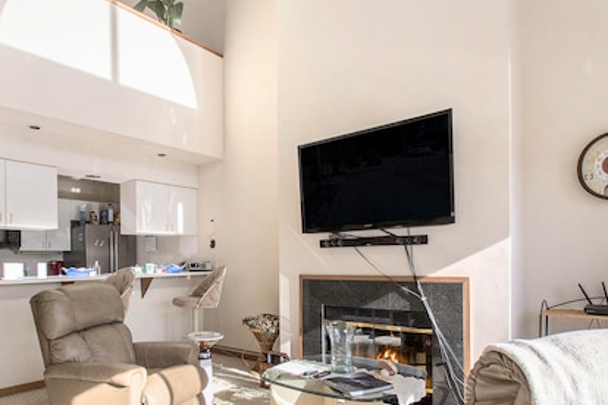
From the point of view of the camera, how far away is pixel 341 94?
3871 mm

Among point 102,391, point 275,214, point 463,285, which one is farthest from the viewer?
point 275,214

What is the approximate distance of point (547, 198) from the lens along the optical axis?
3495 mm

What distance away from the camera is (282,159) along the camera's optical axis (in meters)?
4.15

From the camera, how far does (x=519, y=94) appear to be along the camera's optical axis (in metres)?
3.51

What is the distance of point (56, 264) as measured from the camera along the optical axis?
5309 mm

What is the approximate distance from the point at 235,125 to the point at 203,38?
1.49 metres

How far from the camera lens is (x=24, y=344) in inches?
141

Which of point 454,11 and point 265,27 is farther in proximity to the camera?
point 265,27

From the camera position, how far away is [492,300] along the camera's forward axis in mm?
3027

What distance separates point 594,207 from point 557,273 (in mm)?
516

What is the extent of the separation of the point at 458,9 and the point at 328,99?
1138mm

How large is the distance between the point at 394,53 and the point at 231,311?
3.28m

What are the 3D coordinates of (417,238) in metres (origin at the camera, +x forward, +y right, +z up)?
(3.31, 0.81, -0.27)

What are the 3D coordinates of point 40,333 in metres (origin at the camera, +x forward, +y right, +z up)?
(2.52, -1.66, -0.82)

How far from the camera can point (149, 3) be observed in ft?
17.4

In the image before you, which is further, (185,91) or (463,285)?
(185,91)

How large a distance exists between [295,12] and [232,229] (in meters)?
2.43

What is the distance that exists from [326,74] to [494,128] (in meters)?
1.48

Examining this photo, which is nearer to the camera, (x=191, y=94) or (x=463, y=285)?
(x=463, y=285)

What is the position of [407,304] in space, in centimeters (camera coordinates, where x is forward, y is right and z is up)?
(331, 75, -77)

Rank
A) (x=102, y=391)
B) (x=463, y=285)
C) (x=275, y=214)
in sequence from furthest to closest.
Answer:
1. (x=275, y=214)
2. (x=463, y=285)
3. (x=102, y=391)

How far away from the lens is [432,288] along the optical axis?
3.22 metres
